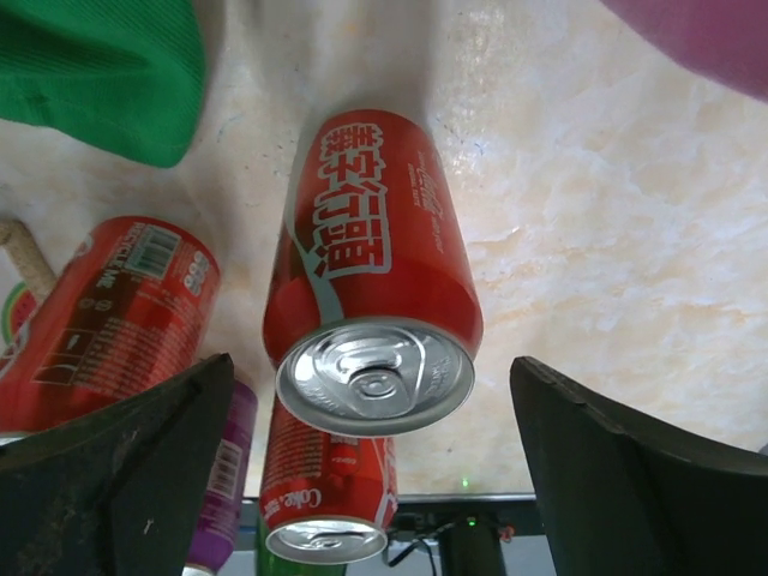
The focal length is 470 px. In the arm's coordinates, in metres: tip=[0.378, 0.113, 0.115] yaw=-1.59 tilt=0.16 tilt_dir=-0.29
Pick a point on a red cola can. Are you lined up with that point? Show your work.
Red cola can: pixel (375, 317)
Going straight down, the gripper lands at: (372, 355)
Offset right in the picture ≈ -0.001 m
Offset up in the picture ≈ 0.036 m
Picture right, in the arm's axes = (cos(yaw), sin(yaw)) = (cos(-1.59), sin(-1.59)) = (-0.019, -1.000)
Picture up, in the arm's axes = (-sin(yaw), cos(yaw)) = (1.000, -0.019)
Move = offset right · picture right + offset up · picture up = -0.001 · (-0.019, -1.000) + 0.036 · (1.000, -0.019) = (0.036, 0.000) m
Target = tip + move = (0.378, 0.113) + (0.036, 0.000) = (0.414, 0.113) m
Distance to move = √(0.036² + 0.000²) = 0.036 m
Lined up (within 0.02 m)? 0.036 ≥ 0.02, so no
